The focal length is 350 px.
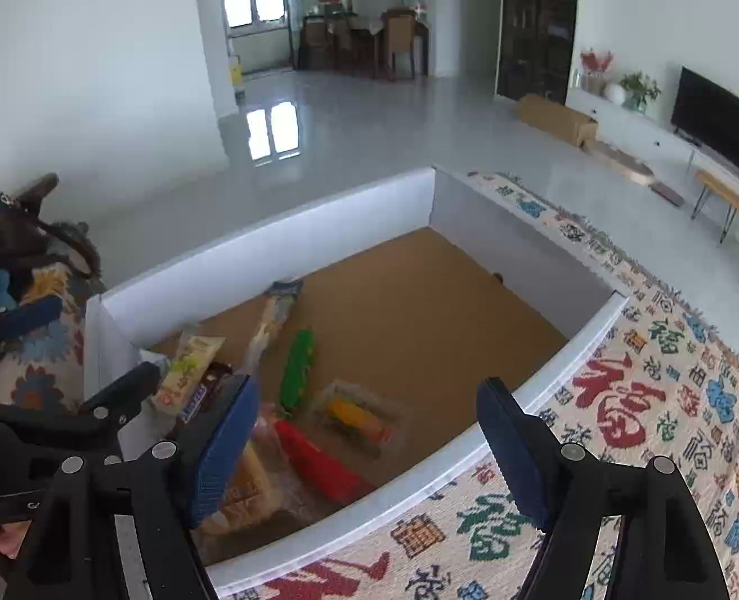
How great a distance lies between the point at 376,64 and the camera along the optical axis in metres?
3.28

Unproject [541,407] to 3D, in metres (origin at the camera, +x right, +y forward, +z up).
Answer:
(0.176, 0.312, -0.111)

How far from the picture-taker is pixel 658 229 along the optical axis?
1419mm

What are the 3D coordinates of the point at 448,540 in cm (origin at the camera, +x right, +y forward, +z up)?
(6.6, 23.3, -20.1)

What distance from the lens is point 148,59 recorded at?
114.5 centimetres

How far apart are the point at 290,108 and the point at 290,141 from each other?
88.3 cm

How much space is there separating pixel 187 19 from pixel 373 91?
222.9cm

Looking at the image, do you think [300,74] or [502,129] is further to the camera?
[300,74]

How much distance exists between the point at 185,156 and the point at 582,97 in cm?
293.0

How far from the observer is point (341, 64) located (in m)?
3.65

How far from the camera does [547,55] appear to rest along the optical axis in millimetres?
2142

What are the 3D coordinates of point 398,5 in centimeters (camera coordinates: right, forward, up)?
(37.9, 316.9, 366.9)

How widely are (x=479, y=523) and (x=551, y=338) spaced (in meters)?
0.22

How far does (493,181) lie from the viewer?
2.032 ft

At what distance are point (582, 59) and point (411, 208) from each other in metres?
2.88

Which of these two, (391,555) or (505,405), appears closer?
(505,405)

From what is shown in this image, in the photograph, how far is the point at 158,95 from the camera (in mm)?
1310

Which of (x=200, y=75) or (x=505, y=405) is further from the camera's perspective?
(x=200, y=75)

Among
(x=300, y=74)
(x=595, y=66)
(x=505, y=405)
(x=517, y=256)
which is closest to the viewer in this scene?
(x=505, y=405)

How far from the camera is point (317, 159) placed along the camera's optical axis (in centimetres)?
191.7

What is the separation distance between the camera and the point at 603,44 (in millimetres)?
1699

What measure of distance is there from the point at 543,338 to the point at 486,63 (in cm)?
457.4

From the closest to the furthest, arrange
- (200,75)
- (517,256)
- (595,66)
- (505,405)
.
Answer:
(505,405)
(517,256)
(200,75)
(595,66)
